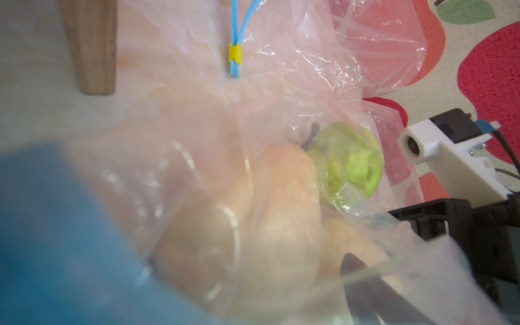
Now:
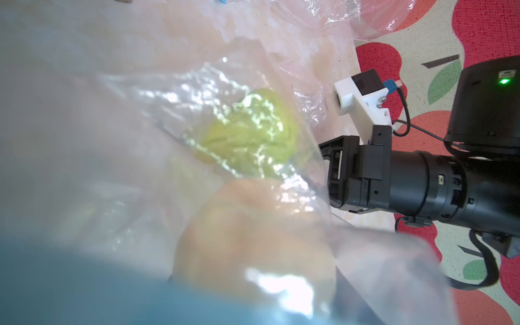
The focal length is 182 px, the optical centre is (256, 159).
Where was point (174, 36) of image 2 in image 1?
[176, 131]
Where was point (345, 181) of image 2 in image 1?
moved
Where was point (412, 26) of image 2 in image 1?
[415, 84]
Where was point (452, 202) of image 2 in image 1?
moved
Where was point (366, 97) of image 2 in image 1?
moved
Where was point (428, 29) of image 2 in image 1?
[433, 87]
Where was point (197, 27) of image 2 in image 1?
[207, 112]
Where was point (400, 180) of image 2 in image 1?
moved
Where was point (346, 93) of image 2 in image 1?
moved
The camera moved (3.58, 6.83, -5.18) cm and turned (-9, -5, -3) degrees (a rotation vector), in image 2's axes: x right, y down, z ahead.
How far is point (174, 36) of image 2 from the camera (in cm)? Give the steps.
In image 1: (176, 131)
Lens distortion: small, but non-square pixels can throw off triangulation
Depth by eye ≈ 16.7 cm
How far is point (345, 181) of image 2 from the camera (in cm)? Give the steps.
In image 1: it moved, so can't triangulate
Depth by eye ≈ 14.9 cm
